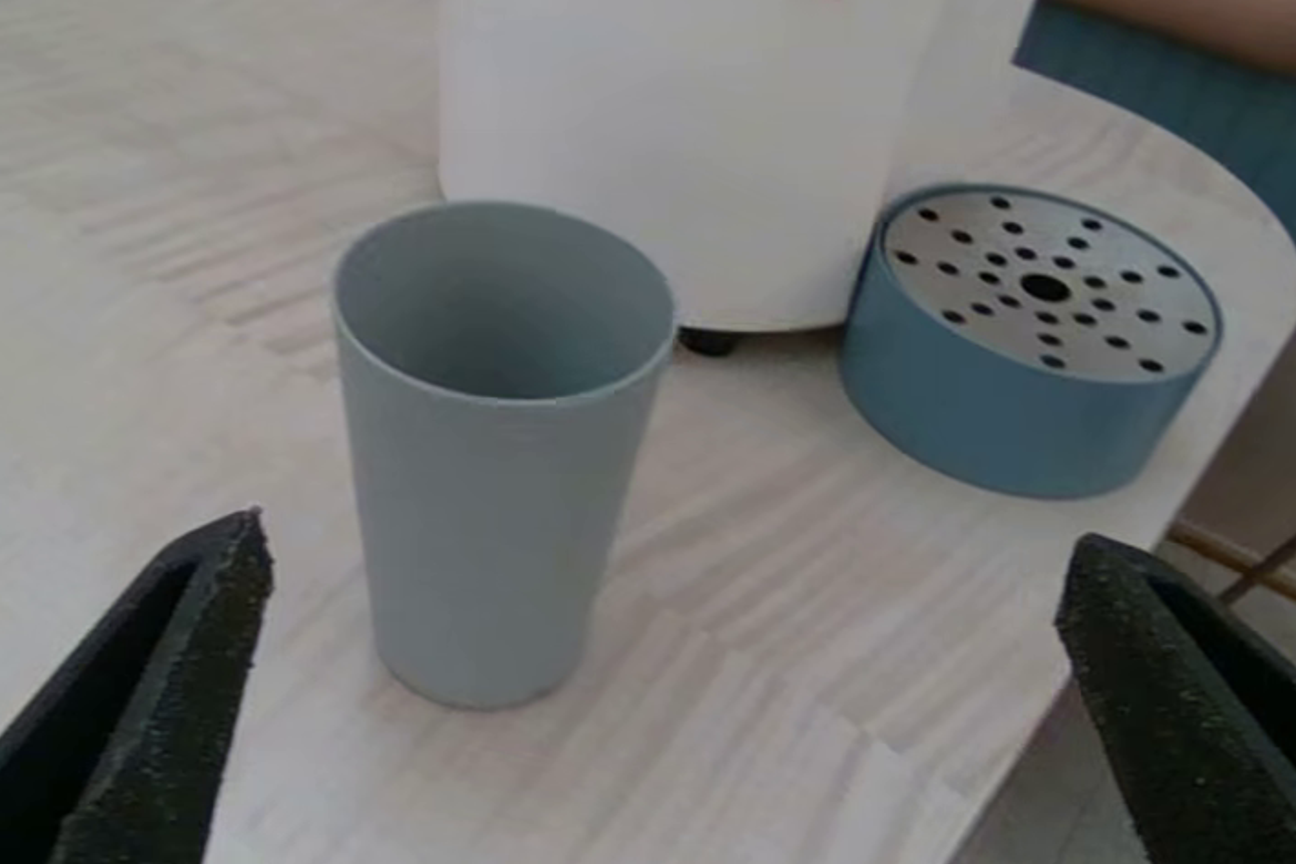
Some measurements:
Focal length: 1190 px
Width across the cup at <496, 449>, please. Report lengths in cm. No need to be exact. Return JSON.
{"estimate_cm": 7}
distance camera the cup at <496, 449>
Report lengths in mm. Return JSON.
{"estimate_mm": 257}
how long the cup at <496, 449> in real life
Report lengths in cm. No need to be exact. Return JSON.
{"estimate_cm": 13}
